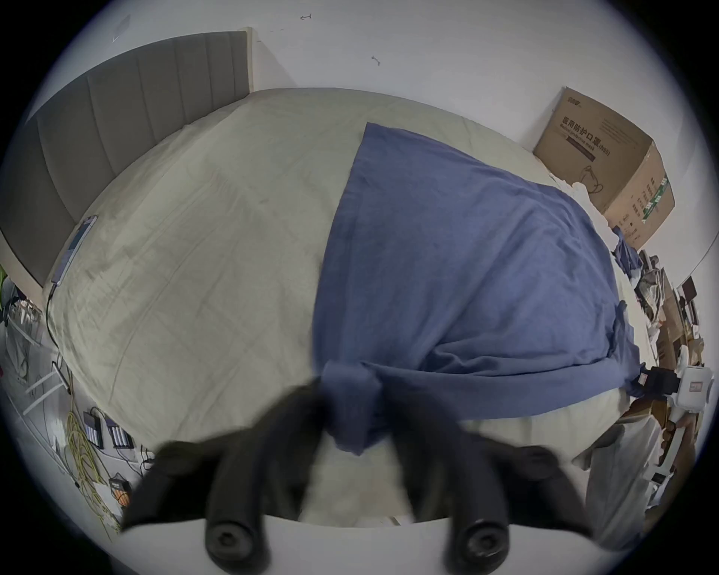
Operator: distance from camera to the spot at pixel (298, 296), in cm? Tell me briefly.
Robot: It's 14.5 centimetres away.
Operator: Range to the spot at pixel (454, 156), in cm? Tell me briefly.
Robot: The depth is 32.2 centimetres.
Operator: I'd like the distance from the camera to the spot at pixel (439, 202). In cm, please. Tell me briefly.
Robot: Around 23.2 centimetres.
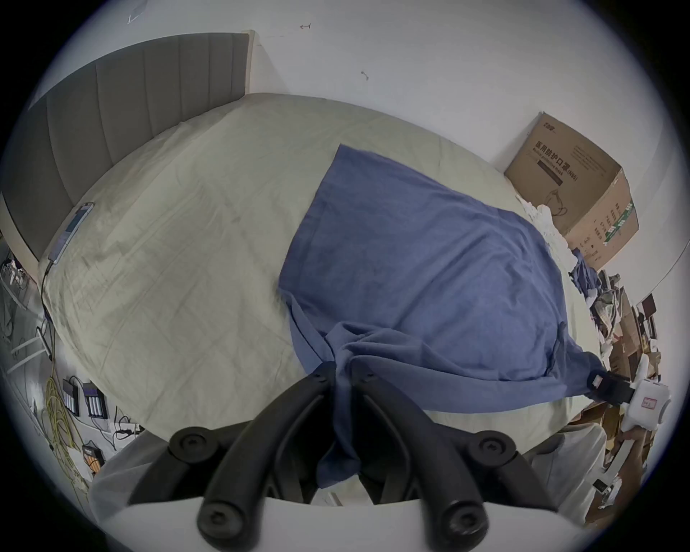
Operator: distance from camera to the spot at pixel (234, 171), in cm? Tell me briefly.
Robot: It's 27.1 centimetres away.
Operator: Range to the spot at pixel (275, 162), in cm? Tell me briefly.
Robot: The depth is 30.3 centimetres.
Operator: I'd like the distance from the camera to the spot at pixel (188, 192). In cm, please. Tell me briefly.
Robot: Around 22.8 centimetres.
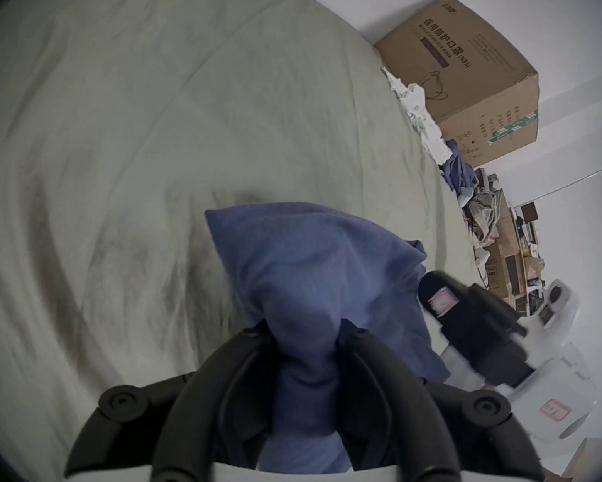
Operator: distance from camera to the spot at pixel (315, 388), in cm? Tell me briefly.
Robot: It's 8.4 centimetres away.
Operator: Range to the spot at pixel (357, 144), in cm? Tell me briefly.
Robot: The depth is 28.0 centimetres.
Operator: I'd like the distance from the camera to the spot at pixel (344, 39). In cm, please. Tell me briefly.
Robot: Around 44.4 centimetres.
